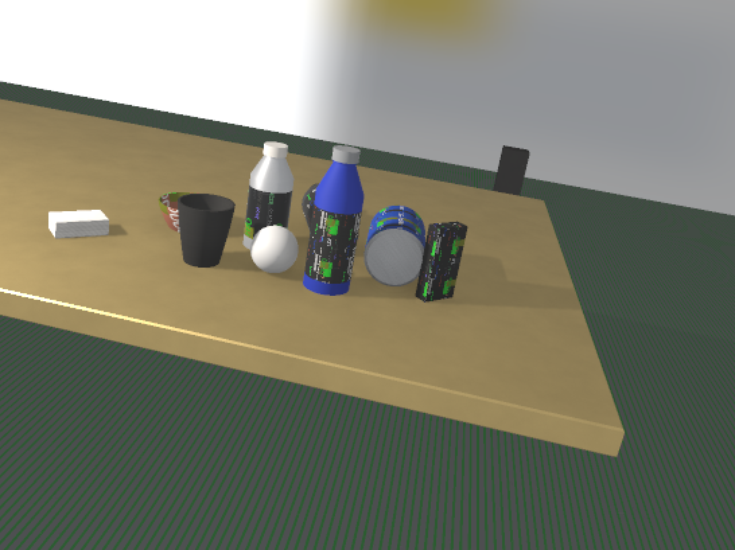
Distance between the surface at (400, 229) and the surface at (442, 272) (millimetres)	70
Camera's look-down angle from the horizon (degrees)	22
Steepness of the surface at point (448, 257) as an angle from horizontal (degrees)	90
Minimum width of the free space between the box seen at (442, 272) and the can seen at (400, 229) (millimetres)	10
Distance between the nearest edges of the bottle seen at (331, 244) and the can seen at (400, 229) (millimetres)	22
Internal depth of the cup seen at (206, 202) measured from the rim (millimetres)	69
